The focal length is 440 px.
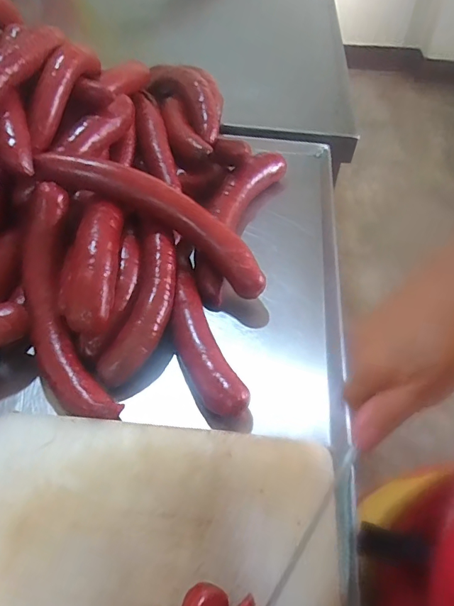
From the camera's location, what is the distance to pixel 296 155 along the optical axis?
720 millimetres

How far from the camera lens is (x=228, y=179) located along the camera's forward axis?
59.3 centimetres

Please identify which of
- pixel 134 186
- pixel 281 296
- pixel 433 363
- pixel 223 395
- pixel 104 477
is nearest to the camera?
pixel 433 363

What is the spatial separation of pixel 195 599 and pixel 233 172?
48.7cm

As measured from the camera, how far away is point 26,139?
449 millimetres

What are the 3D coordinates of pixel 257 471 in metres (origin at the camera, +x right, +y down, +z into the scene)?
(0.025, 0.136, 0.359)

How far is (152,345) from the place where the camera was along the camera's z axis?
42.5 centimetres

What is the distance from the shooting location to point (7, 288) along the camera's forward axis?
45.5 centimetres

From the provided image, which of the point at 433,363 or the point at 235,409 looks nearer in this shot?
the point at 433,363

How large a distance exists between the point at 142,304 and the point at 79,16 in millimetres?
1352

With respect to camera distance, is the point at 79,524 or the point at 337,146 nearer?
the point at 79,524

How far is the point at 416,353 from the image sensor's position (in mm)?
255

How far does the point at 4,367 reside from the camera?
44.5 centimetres

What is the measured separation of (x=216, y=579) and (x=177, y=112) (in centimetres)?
56.9

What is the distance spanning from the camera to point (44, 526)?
12.78 inches

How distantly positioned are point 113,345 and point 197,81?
436mm

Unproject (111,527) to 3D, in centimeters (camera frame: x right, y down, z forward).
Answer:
(-8.5, 16.5, 32.6)

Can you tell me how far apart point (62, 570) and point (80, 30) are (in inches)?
61.59

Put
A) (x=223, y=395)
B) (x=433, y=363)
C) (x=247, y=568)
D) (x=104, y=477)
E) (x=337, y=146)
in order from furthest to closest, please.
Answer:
1. (x=337, y=146)
2. (x=223, y=395)
3. (x=104, y=477)
4. (x=247, y=568)
5. (x=433, y=363)

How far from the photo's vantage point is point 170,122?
62.0 centimetres

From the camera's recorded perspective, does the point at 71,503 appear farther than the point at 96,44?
No

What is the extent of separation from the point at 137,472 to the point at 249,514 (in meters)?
0.093

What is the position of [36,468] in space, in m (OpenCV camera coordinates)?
(-0.151, 0.132, 0.353)
